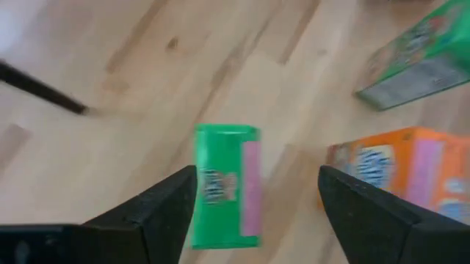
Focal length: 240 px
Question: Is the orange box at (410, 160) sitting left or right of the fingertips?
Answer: right

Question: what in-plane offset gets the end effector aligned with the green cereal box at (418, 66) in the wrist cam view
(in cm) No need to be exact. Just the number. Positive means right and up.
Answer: (15, 4)

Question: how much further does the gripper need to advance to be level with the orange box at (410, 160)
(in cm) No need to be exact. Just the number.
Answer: 5

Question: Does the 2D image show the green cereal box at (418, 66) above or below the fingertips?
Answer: above

